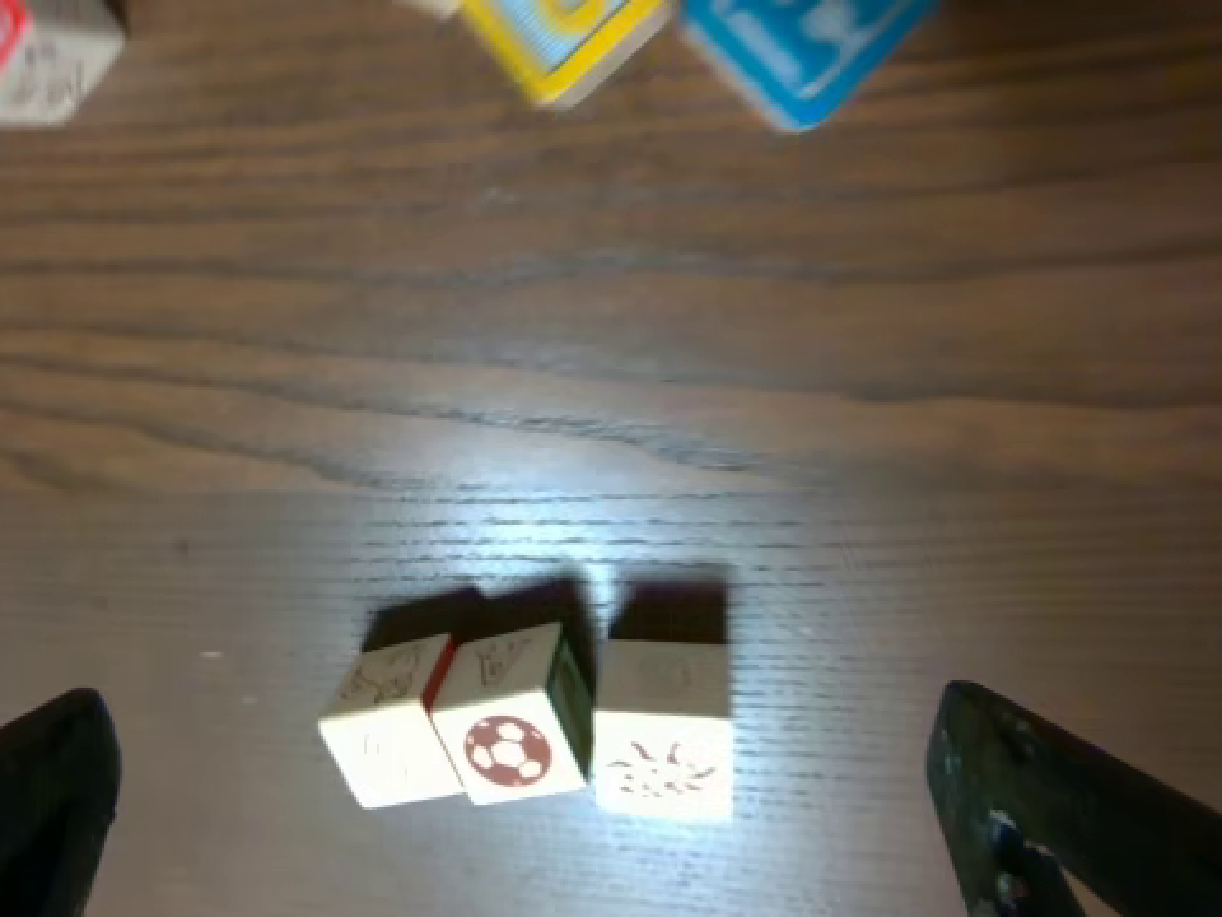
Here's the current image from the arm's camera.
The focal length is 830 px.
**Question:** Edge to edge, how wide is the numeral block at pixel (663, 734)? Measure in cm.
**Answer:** 3.0 centimeters.

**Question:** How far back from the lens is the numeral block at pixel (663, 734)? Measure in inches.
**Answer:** 7.3 inches.

